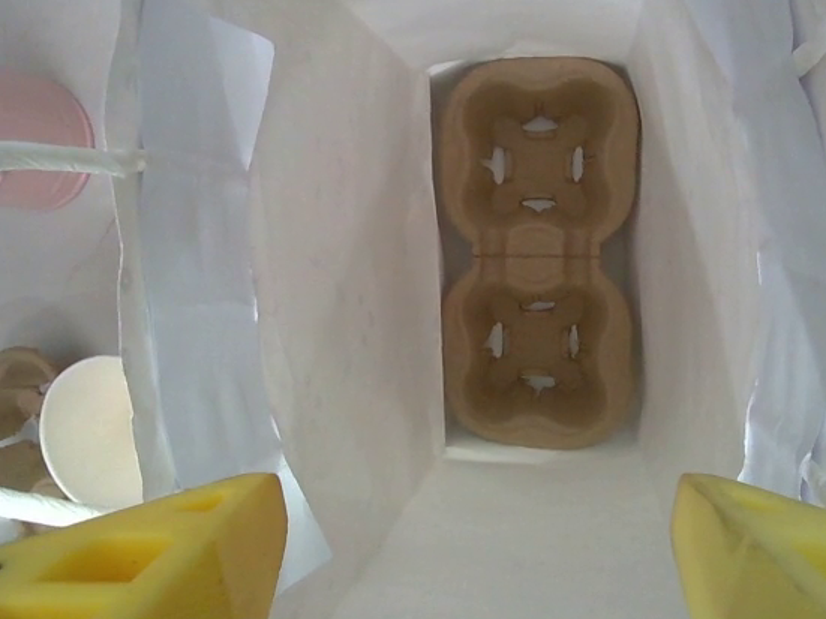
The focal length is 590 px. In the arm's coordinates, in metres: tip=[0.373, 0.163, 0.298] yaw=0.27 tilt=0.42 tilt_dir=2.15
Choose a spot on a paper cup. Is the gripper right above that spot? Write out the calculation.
Paper cup: at (86, 414)
Going straight down, the gripper lands at: (535, 321)
Gap right in the image ≈ -0.248 m
Gap up in the image ≈ -0.051 m
Image right, in the arm's axes = (cos(yaw), sin(yaw)) = (cos(0.27), sin(0.27)) = (0.964, 0.267)
Image up, in the arm's axes = (-sin(yaw), cos(yaw)) = (-0.267, 0.964)
Move = gap right × image right + gap up × image up = -0.248 × (0.964, 0.267) + (-0.051) × (-0.267, 0.964) = (-0.225, -0.115) m
Goal = tip + move = (0.373, 0.163) + (-0.225, -0.115) = (0.148, 0.048) m
Length of the move = √((-0.225)² + (-0.115)²) = 0.253 m
Lined up (within 0.02 m)? 0.253 ≥ 0.02, so no
